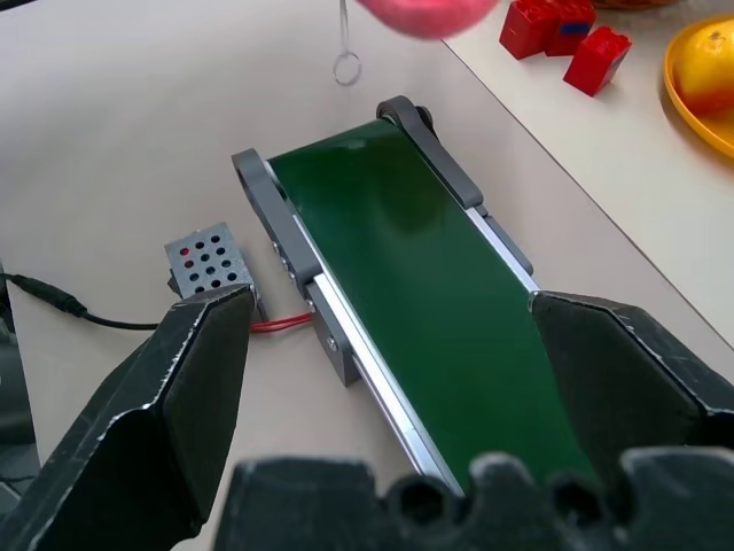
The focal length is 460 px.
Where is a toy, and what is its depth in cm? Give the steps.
Pixel: (602, 51)
Endpoints: (578, 49), (615, 70)
Apparent size = √((615 - 578)² + (70 - 49)²) = 43 px
Actual size ≈ 3.4 cm
Depth = focal length · actual size / apparent size = 460 · 3.4 / 43 = 36.4 cm
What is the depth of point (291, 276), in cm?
22.7
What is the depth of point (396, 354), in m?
0.20
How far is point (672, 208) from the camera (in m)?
0.33
